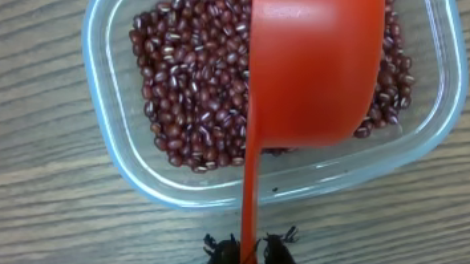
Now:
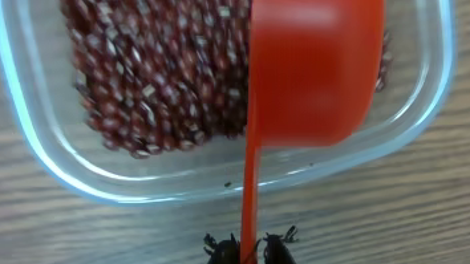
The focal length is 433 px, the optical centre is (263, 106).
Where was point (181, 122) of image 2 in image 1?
[233, 142]
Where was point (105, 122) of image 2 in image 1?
[169, 143]
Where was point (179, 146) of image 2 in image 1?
[232, 162]
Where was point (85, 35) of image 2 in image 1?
[153, 71]
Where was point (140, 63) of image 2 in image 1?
[196, 92]
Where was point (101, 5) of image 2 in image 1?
[165, 46]
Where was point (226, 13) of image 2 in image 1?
hidden
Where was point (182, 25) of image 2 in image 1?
[231, 60]
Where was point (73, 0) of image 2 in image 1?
[143, 42]
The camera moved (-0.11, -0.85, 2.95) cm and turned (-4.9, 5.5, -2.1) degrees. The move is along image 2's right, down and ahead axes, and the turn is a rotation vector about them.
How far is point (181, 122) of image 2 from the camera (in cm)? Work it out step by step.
In image 1: (233, 142)
Lens distortion: small
Without the rotation = (233, 142) rotated by (4.9, -5.5, 2.1) degrees = (190, 103)
Disparity in y = 103 - 122 = -19 px
Pixels from centre = 103 - 106 = -3 px
Depth = (focal length × move down - pixels from centre × move ahead) / disparity = (433 × (-0.85) - (-3) × 2.95) / (-19) = (-368.05 - (-8.85)) / (-19) = -359.2 / (-19) = 18.9 cm
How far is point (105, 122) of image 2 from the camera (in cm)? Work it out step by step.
In image 1: (169, 143)
Lens distortion: small
Without the rotation = (169, 143) rotated by (4.9, -5.5, 2.1) degrees = (124, 102)
Disparity in y = 102 - 122 = -20 px
Pixels from centre = 102 - 106 = -4 px
Depth = (focal length × move down - pixels from centre × move ahead) / disparity = (433 × (-0.85) - (-4) × 2.95) / (-20) = (-368.05 - (-11.8)) / (-20) = -356.25 / (-20) = 17.8 cm
